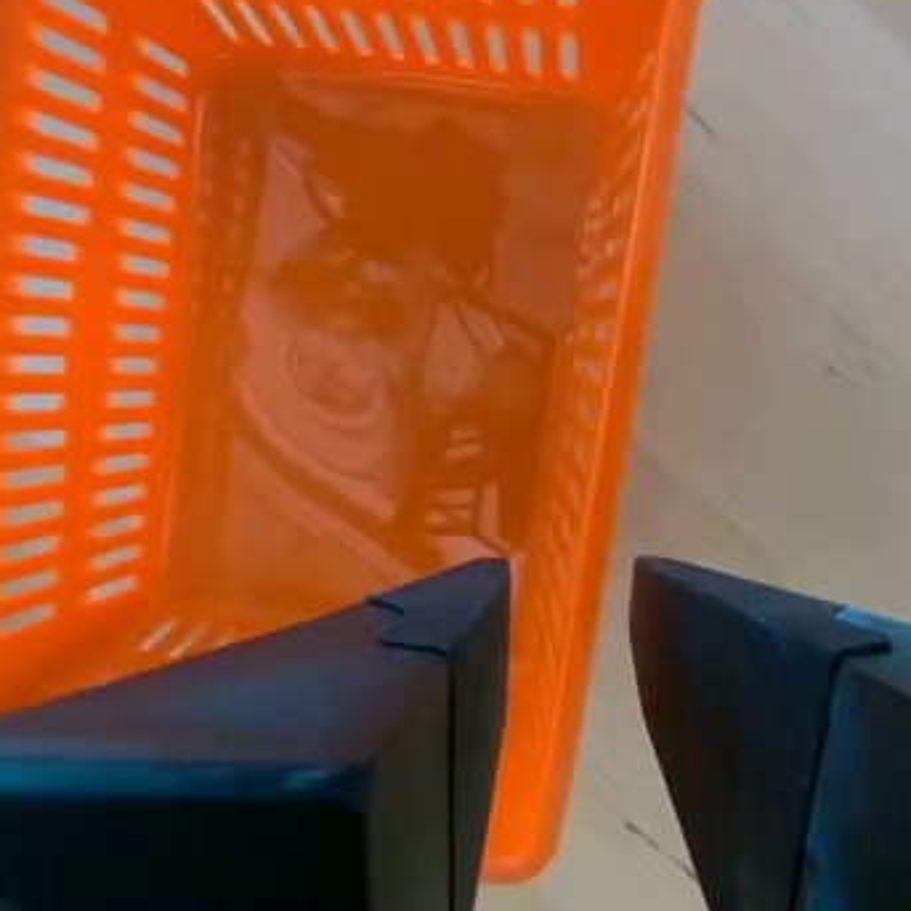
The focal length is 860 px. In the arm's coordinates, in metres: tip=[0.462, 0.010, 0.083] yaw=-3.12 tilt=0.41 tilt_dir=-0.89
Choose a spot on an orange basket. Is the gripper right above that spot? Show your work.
Orange basket: at (314, 163)
Where the gripper would land: (604, 570)
Offset right in the picture ≈ -0.072 m
Offset up in the picture ≈ 0.082 m
Picture right, in the arm's axes = (cos(yaw), sin(yaw)) = (cos(-3.12), sin(-3.12)) = (-1.000, -0.022)
Picture up, in the arm's axes = (-sin(yaw), cos(yaw)) = (0.022, -1.000)
Move = offset right * picture right + offset up * picture up = -0.072 * (-1.000, -0.022) + 0.082 * (0.022, -1.000) = (0.074, -0.080) m
New position = tip + move = (0.462, 0.010) + (0.074, -0.080) = (0.536, -0.070) m
Distance to move = sqrt(0.074^2 + (-0.080)^2) = 0.109 m
Lined up (within 0.02 m)? 0.109 >= 0.02, so no
